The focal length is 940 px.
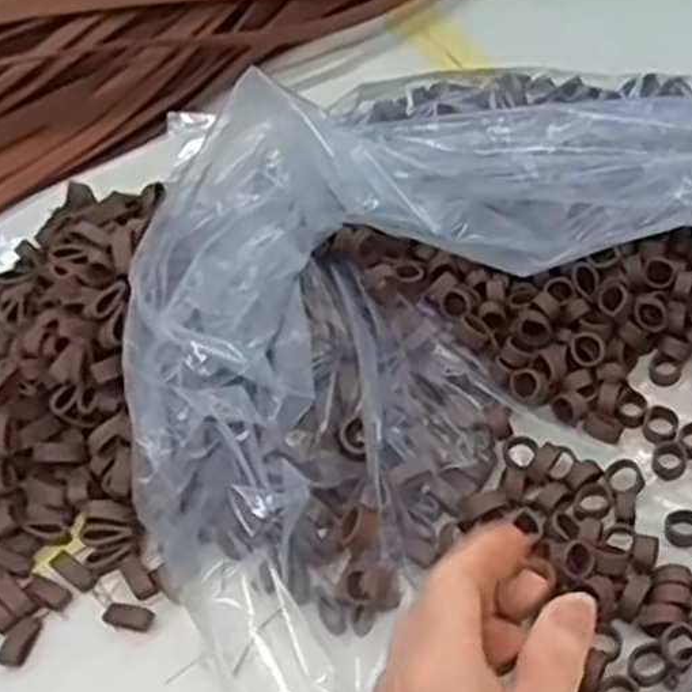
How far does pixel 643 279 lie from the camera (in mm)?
492

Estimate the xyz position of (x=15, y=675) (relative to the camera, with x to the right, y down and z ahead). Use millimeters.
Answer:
(-143, 148, 439)

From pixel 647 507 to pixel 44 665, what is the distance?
0.285m

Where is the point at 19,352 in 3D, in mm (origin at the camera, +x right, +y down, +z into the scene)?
(-153, 7, 500)

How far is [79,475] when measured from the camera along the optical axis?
49.0 cm

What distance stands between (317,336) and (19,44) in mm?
324

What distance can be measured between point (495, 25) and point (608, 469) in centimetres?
39.4

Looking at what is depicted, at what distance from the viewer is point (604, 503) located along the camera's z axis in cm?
43.4

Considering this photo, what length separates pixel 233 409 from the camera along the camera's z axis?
400 mm

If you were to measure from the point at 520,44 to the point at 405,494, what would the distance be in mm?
396

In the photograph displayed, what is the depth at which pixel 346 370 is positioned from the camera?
1.590 feet

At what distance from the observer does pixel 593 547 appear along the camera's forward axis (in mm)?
399

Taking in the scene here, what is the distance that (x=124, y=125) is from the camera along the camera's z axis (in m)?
0.707

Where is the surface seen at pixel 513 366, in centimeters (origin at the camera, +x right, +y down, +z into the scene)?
(8.7, 1.1, 48.2)

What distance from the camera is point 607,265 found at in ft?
1.614

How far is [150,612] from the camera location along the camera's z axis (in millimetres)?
443

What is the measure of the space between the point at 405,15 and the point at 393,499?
43.4cm
